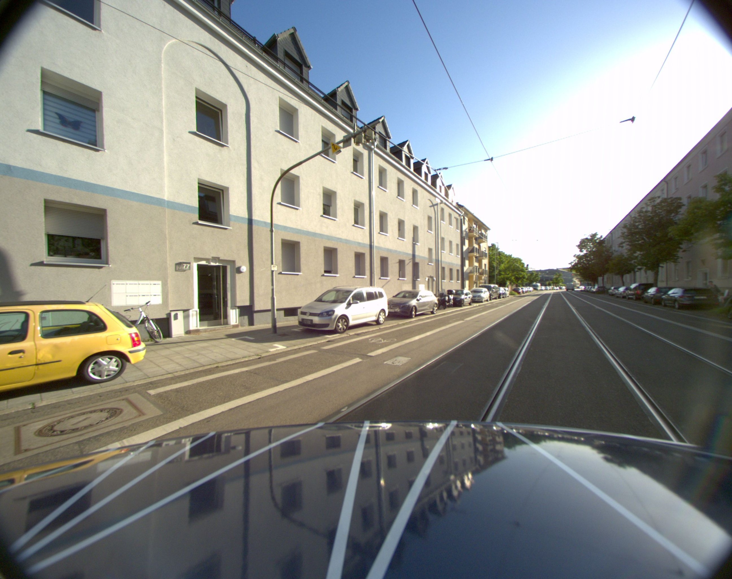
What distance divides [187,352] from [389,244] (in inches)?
558

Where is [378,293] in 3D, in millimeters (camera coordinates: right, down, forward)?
(484, 47, 11232)

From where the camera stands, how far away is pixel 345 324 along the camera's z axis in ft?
29.7

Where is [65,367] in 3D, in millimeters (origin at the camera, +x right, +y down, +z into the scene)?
(-4709, 1173, 4005)

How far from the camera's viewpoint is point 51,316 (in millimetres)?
4078

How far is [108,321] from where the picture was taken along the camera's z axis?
4652 mm

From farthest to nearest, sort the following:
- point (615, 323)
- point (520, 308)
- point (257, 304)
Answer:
1. point (520, 308)
2. point (615, 323)
3. point (257, 304)

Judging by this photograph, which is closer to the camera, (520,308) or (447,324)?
(447,324)

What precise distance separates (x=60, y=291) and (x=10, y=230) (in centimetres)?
149

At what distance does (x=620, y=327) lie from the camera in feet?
33.8

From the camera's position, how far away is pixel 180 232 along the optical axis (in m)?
8.21

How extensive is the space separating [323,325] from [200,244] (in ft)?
16.3

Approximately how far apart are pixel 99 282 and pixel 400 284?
16.1 meters

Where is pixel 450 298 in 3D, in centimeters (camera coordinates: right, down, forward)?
(621, 50, 1924)

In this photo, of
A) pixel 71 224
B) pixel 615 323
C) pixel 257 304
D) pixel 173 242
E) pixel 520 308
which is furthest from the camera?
pixel 520 308

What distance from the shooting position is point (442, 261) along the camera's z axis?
88.2 ft

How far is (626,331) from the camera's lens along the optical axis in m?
9.38

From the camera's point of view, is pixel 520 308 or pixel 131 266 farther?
pixel 520 308

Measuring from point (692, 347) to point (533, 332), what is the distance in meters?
3.69

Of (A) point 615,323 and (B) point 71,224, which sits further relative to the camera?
(A) point 615,323

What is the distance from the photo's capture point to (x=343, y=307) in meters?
9.14

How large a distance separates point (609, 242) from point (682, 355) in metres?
75.5

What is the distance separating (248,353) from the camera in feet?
22.7
